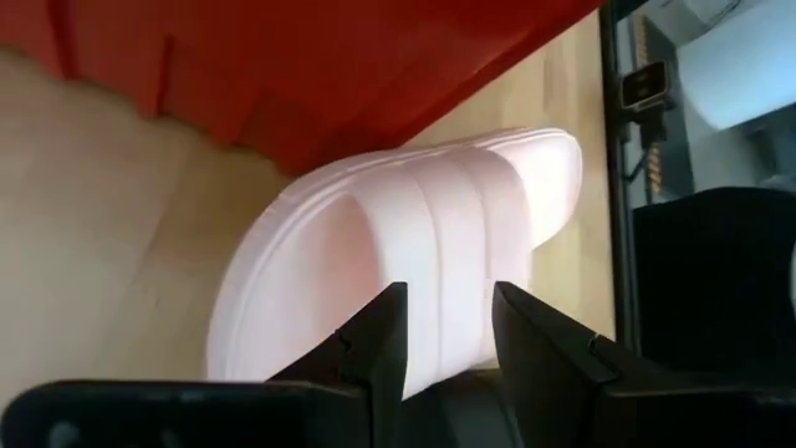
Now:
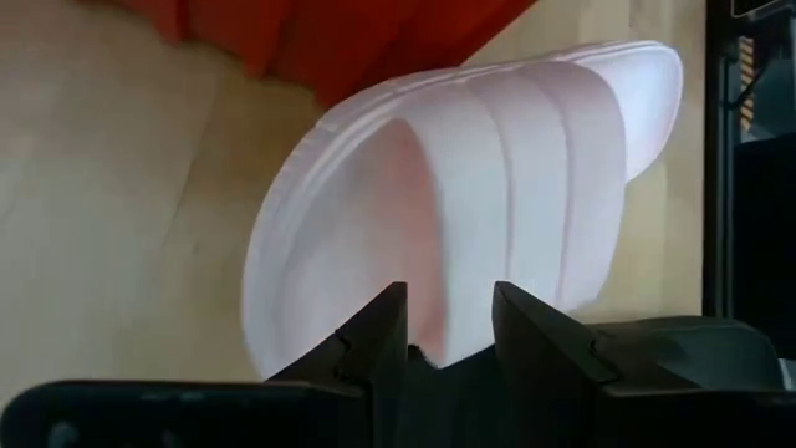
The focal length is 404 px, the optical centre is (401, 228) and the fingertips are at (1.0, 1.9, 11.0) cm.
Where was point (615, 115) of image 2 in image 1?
[522, 193]
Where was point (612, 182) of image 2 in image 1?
[519, 249]
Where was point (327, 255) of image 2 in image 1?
[283, 309]
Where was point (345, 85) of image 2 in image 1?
[302, 159]
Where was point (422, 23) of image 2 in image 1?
[370, 115]
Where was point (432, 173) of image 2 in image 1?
[375, 241]
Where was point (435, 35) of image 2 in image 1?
[380, 125]
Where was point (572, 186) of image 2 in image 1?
[487, 250]
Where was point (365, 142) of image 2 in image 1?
[320, 213]
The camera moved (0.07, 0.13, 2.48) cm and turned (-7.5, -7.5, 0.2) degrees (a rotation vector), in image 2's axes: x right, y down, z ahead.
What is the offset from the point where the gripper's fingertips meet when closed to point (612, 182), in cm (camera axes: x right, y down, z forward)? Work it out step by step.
Match in image 1: (519, 249)
Lens distortion: small
Corrected for the turn = (519, 249) rotated by (7.5, 7.5, -0.2) degrees = (579, 195)
Shift in x = 579 − 612 = -33 px
Pixels from centre = 579 − 401 = 178 px
Depth = (focal length × move right − pixels from centre × move ahead) ÷ shift = (404 × 0.07 − 178 × 2.48) ÷ (-33) = (28.28 − 441.44) ÷ (-33) = -413.16 ÷ (-33) = 12.5 cm
Right of the camera = (x − centre x) × depth ÷ focal length = (612 − 401) × 12.5 ÷ 404 = 6.5 cm
Down from the camera = (y − centre y) × depth ÷ focal length = (182 − 228) × 12.5 ÷ 404 = -1.4 cm
Offset = (right, down, depth) − fingertips = (6.5, -1.4, 12.5) − (1.0, 1.9, 11.0) = (5.5, -3.3, 1.5) cm
Would the fingertips close on that exact spot? no
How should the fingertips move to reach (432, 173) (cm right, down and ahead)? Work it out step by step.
Match in image 1: (375, 241)
Lens distortion: small
Corrected for the turn = (375, 241) rotated by (7.5, 7.5, -0.2) degrees = (428, 188)
Shift in y = 188 − 173 = 15 px
Pixels from centre = 188 − 228 = -40 px
Depth = (focal length × move down − pixels from centre × move ahead) ÷ shift = (404 × 0.13 − (-40) × 2.48) ÷ 15 = (52.52 − (-99.2)) ÷ 15 = 151.72 ÷ 15 = 10.1 cm
Right of the camera = (x − centre x) × depth ÷ focal length = (432 − 401) × 10.1 ÷ 404 = 0.8 cm
Down from the camera = (y − centre y) × depth ÷ focal length = (173 − 228) × 10.1 ÷ 404 = -1.4 cm
Offset = (right, down, depth) − fingertips = (0.8, -1.4, 10.1) − (1.0, 1.9, 11.0) = (-0.2, -3.3, -0.9) cm
Would the fingertips close on that exact spot? no
